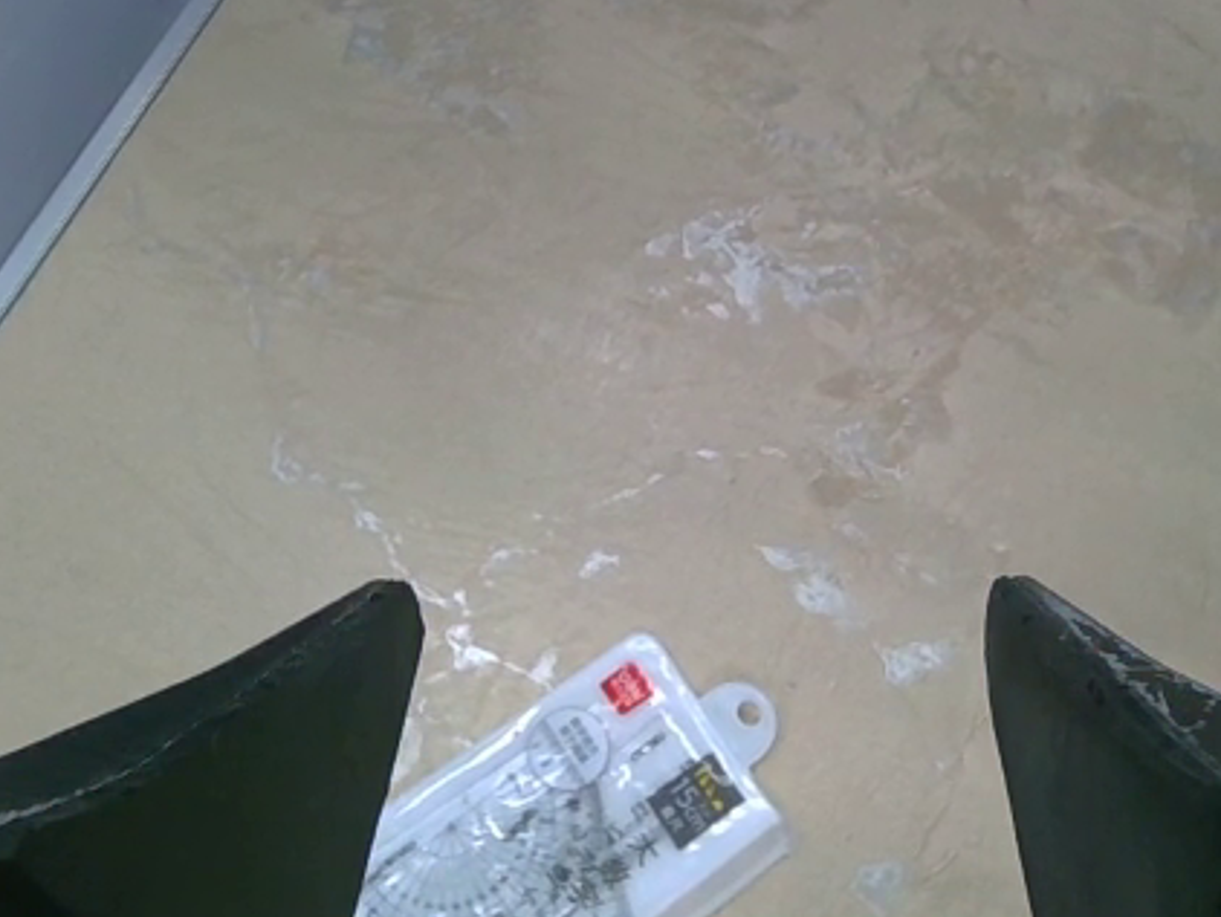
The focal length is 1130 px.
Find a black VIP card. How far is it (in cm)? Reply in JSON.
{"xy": [692, 802], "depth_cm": 34.2}
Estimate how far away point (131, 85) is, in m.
0.425
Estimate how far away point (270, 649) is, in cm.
11.3
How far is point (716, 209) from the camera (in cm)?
41.1
